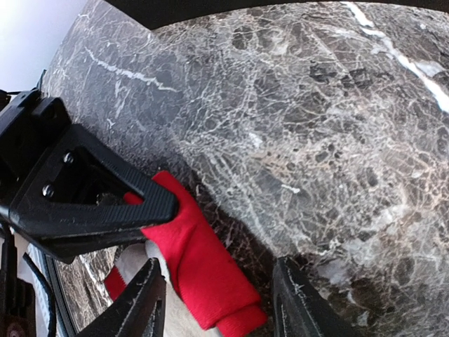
**Question:** What movement along the gripper's own three axes takes its tips to the red fabric located at x=209, y=282?
**Answer:** 0.004 m left / 0.005 m up / 0.001 m forward

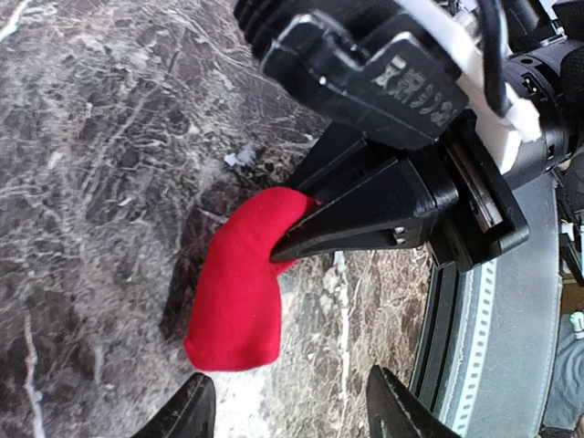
**Question:** What movement along the gripper's own three axes takes its tips to the red fabric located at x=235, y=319?
a: 0.022 m left / 0.003 m up / 0.029 m forward b: 0.022 m right / 0.003 m up / 0.029 m forward
**Answer:** a: 0.022 m left / 0.003 m up / 0.029 m forward

